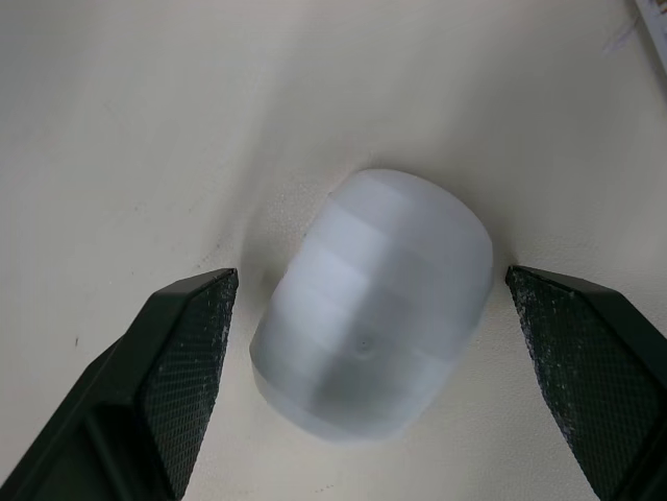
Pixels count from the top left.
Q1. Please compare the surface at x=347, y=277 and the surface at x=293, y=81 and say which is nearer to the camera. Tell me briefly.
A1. the surface at x=347, y=277

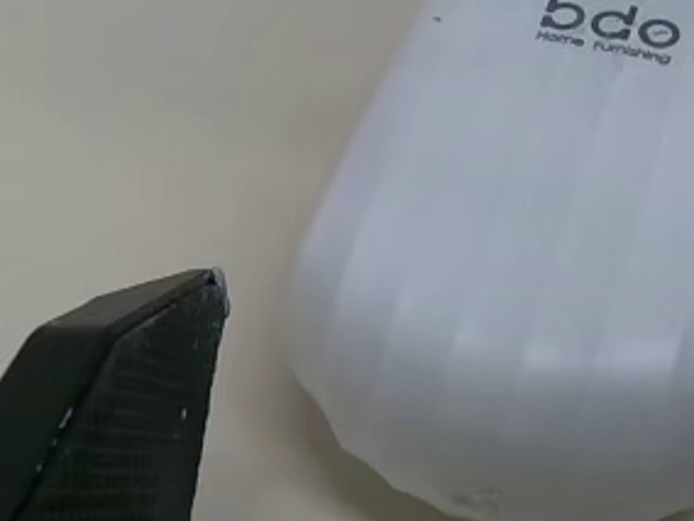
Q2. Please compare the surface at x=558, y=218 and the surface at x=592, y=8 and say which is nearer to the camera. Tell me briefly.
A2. the surface at x=558, y=218

